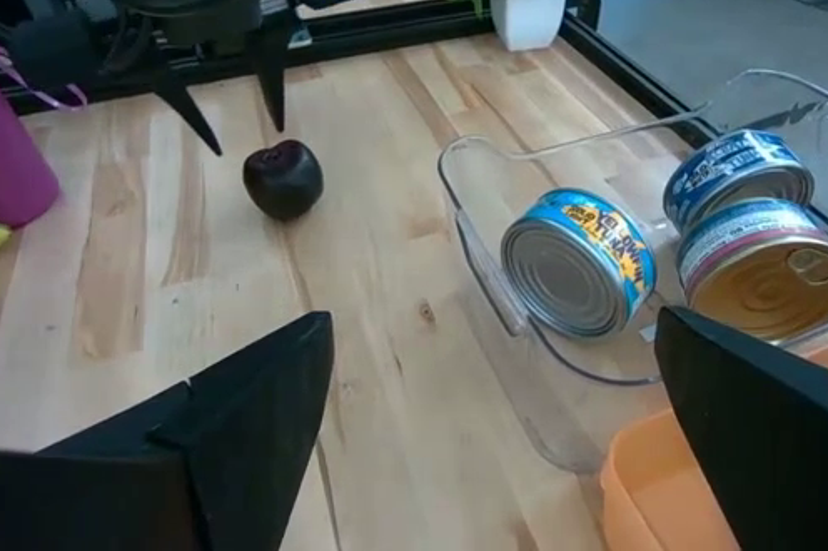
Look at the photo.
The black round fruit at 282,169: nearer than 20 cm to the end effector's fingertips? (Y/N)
N

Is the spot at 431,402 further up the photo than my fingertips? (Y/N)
N

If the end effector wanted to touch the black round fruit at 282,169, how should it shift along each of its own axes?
13.3 cm to the left, 2.7 cm down, 27.9 cm forward

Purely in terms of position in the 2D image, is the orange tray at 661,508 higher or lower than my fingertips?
lower

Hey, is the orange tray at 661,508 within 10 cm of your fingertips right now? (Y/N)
N

